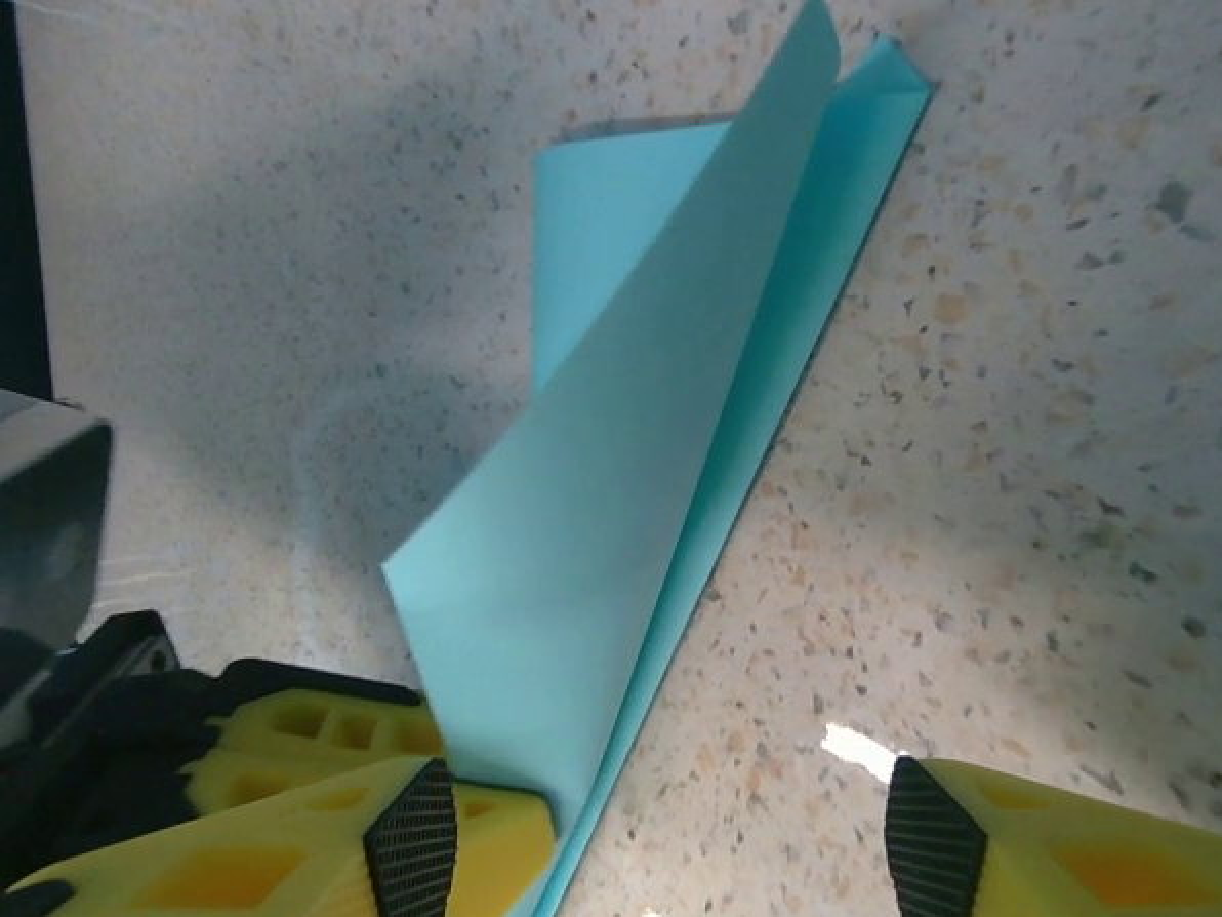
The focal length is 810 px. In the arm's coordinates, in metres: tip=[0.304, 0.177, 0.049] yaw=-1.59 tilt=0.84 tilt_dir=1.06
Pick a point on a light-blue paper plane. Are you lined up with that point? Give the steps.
Light-blue paper plane: pixel (694, 251)
Where the gripper would land if it went straight down: (863, 704)
Gap right in the picture ≈ -0.008 m
Gap up in the picture ≈ 0.065 m
Picture right, in the arm's axes = (cos(yaw), sin(yaw)) = (cos(-1.59), sin(-1.59)) = (-0.019, -1.000)
Picture up, in the arm's axes = (-sin(yaw), cos(yaw)) = (1.000, -0.019)
Move = gap right × picture right + gap up × picture up = -0.008 × (-0.019, -1.000) + 0.065 × (1.000, -0.019) = (0.065, 0.007) m
Goal = tip + move = (0.304, 0.177) + (0.065, 0.007) = (0.369, 0.184) m
Distance to move = √(0.065² + 0.007²) = 0.065 m
Lined up (within 0.02 m)? 0.065 ≥ 0.02, so no
